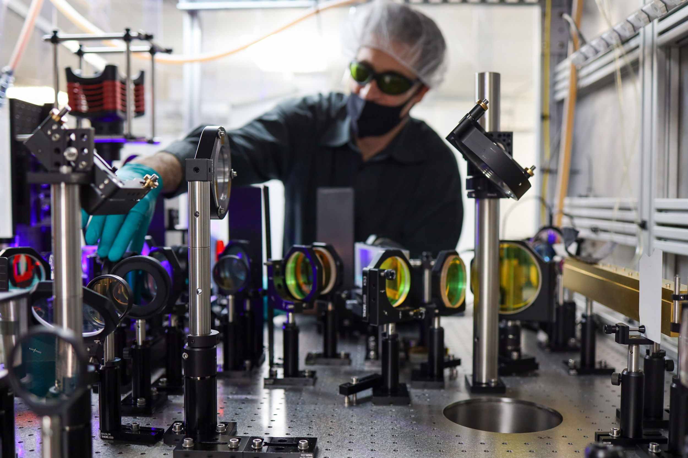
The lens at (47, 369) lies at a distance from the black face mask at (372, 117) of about 877 mm.
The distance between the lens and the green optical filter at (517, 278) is 1064 mm.
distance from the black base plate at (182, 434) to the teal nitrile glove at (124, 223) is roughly 293 mm
